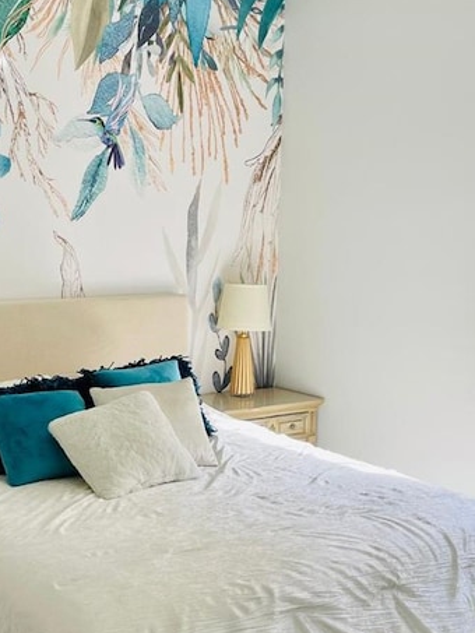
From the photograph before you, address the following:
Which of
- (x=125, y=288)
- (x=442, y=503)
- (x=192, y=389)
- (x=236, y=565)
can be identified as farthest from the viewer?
(x=125, y=288)

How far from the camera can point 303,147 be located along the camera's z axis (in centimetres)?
466

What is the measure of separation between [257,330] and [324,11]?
5.20 ft

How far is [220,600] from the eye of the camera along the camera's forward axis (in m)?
2.06

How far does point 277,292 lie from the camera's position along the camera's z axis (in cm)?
485

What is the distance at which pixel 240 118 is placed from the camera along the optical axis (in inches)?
182

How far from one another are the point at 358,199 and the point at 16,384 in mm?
1905

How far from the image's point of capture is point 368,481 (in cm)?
300

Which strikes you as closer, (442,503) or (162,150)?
(442,503)

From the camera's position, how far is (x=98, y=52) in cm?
411

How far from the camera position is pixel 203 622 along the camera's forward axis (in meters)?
2.00

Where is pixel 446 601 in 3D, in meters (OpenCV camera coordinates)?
(0.57, 0.78, 2.41)

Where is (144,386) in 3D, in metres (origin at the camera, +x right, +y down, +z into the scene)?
(-0.36, 0.27, 3.44)

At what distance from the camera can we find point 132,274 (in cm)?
430

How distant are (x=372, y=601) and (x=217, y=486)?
2.73 ft

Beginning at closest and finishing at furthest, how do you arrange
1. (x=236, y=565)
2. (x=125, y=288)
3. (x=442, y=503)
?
1. (x=236, y=565)
2. (x=442, y=503)
3. (x=125, y=288)

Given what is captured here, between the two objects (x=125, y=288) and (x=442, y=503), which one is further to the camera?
(x=125, y=288)

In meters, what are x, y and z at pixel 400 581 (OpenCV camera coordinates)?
(0.43, 0.71, 2.33)

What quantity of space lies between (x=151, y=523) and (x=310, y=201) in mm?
2450

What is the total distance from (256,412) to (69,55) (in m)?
1.87

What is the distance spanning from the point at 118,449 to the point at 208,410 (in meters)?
1.12

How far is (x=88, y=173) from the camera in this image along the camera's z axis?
412cm

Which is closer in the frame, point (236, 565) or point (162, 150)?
point (236, 565)
